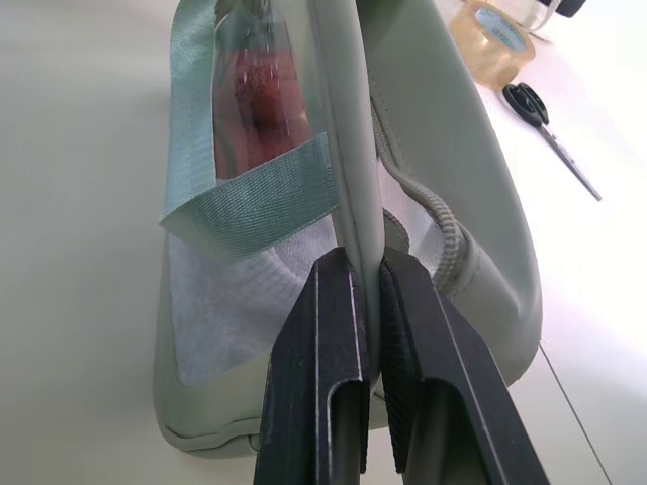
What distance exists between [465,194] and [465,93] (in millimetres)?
38

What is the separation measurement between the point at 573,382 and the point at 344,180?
0.950 feet

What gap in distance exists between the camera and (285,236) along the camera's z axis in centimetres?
10.9

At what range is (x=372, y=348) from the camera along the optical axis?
7.4 cm

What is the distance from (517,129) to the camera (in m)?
0.45

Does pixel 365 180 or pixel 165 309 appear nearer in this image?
pixel 365 180

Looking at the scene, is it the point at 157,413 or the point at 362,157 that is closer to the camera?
the point at 362,157

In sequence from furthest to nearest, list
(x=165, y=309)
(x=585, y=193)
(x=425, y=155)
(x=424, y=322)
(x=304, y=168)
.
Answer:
(x=585, y=193), (x=165, y=309), (x=425, y=155), (x=304, y=168), (x=424, y=322)

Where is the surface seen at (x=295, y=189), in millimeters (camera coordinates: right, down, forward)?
(-6, -13, 101)

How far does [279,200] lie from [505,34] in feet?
1.62

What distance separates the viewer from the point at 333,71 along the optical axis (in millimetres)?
92

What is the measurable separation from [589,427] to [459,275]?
26.1cm

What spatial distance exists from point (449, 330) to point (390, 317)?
0.01 meters

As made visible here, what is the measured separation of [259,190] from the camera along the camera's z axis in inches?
4.20

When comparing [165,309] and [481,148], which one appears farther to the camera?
[165,309]

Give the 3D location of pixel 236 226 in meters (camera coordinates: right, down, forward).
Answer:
(-0.023, -0.004, 0.113)

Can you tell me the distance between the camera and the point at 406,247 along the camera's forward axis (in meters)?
0.10

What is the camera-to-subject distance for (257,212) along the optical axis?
0.357 ft

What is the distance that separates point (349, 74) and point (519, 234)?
0.07 metres

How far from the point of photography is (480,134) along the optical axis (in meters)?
0.13

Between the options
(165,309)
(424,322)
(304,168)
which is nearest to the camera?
(424,322)

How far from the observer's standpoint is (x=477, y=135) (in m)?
0.13

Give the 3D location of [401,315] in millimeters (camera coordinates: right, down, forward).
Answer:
(14, 12, 67)
